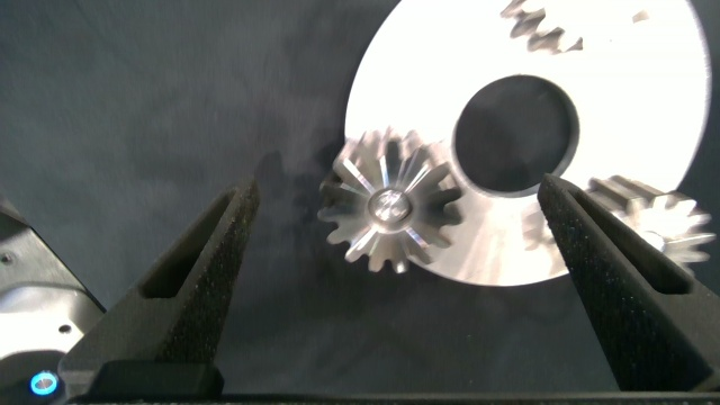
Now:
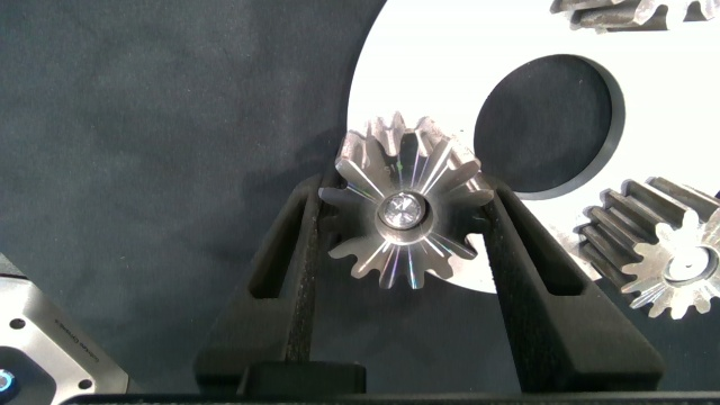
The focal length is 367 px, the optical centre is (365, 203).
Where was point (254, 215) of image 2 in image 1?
[271, 220]
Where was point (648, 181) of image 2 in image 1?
[611, 178]
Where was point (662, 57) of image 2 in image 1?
[605, 74]
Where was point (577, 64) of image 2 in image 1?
[536, 83]
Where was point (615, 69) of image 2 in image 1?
[567, 86]
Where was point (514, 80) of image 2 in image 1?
[484, 97]
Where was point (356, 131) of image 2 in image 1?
[353, 140]
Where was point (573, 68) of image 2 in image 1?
[533, 86]
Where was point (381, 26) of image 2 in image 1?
[370, 59]
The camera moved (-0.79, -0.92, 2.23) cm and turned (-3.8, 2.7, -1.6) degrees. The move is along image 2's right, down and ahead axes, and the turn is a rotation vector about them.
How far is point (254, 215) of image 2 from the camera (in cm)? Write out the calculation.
In image 1: (271, 220)
Lens distortion: small
Without the rotation = (271, 220) rotated by (3.8, -2.7, 1.6) degrees = (252, 193)
Parallax in y = 193 − 215 = -22 px
Pixels from centre = 193 − 203 = -10 px
Depth = (focal length × move down − pixels from centre × move ahead) ÷ parallax = (367 × (-0.92) − (-10) × 2.23) ÷ (-22) = (-337.64 − (-22.3)) ÷ (-22) = -315.34 ÷ (-22) = 14.3 cm
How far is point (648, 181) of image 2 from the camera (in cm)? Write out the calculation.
In image 1: (611, 178)
Lens distortion: small
Without the rotation = (611, 178) rotated by (3.8, -2.7, 1.6) degrees = (589, 161)
Parallax in x = 589 − 648 = -59 px
Pixels from centre = 589 − 365 = 224 px
Depth = (focal length × move right − pixels from centre × move ahead) ÷ parallax = (367 × (-0.79) − 224 × 2.23) ÷ (-59) = (-289.93 − 499.52) ÷ (-59) = -789.45 ÷ (-59) = 13.4 cm
